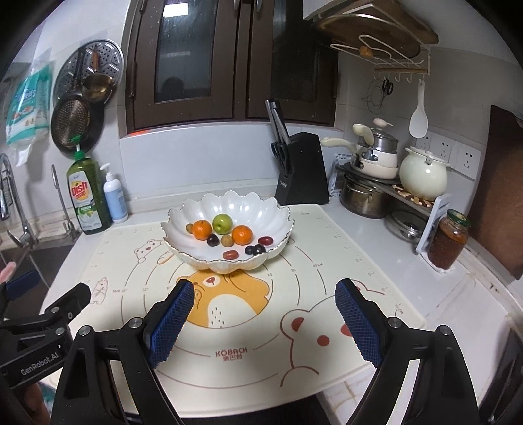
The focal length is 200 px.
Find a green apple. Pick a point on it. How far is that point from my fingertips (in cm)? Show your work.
Where the fingertips would meet: at (266, 280), depth ≈ 12.9 cm
Green apple: at (222, 223), depth ≈ 45.0 cm
Forward = object depth - fingertip depth = 45.0 - 12.9 = 32.1 cm
Right of the fingertips ≈ -9.6 cm
Down from the fingertips ≈ -4.0 cm
Straight-line distance = sqrt(forward^2 + right^2 + down^2) = sqrt(32.1^2 + (-9.6)^2 + (-4.0)^2) = 33.7 cm
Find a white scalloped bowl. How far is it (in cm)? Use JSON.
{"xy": [267, 219], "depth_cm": 50.0}
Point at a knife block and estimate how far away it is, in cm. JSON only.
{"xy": [304, 185], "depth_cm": 59.4}
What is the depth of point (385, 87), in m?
0.472
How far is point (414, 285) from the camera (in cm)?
34.3
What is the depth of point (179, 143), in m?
0.530
